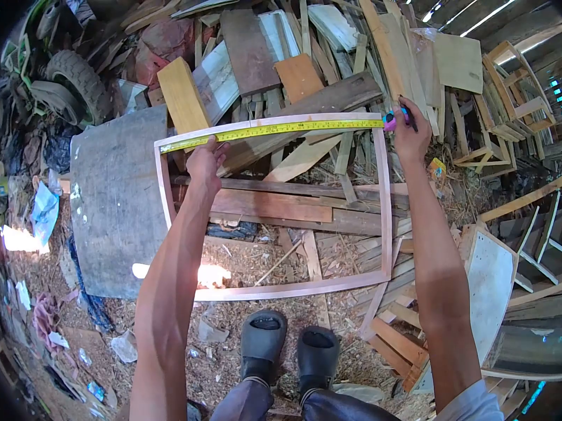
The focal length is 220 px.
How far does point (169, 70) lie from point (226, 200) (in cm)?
37.3

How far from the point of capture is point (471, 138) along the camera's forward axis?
66.5 centimetres

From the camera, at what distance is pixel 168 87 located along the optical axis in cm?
41.6

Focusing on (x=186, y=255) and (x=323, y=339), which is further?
(x=323, y=339)

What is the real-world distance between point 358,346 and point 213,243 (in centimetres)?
47.6

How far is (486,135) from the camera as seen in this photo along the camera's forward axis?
420mm

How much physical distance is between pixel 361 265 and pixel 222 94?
57.9cm

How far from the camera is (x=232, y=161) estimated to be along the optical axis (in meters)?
0.49

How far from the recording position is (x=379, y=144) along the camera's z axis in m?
0.40

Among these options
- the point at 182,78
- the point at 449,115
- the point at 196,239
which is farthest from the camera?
the point at 449,115

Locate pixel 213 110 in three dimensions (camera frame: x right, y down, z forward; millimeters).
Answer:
(-176, -257, 498)

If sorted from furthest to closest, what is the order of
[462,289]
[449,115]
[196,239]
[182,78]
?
[449,115] → [182,78] → [196,239] → [462,289]

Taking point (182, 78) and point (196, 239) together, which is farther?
point (182, 78)

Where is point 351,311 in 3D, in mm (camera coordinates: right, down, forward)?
(183, 266, 506)

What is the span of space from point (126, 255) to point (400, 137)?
665 millimetres

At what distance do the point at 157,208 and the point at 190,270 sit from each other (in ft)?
0.90

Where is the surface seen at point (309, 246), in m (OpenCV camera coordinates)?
(0.071, 0.087, 0.523)

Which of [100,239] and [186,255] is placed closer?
[186,255]

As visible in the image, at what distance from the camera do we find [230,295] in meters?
0.48

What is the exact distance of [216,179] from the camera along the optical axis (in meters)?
0.36

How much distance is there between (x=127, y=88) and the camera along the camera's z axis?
1.515ft

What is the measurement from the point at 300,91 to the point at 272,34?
0.22m

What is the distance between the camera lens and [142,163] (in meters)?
0.45
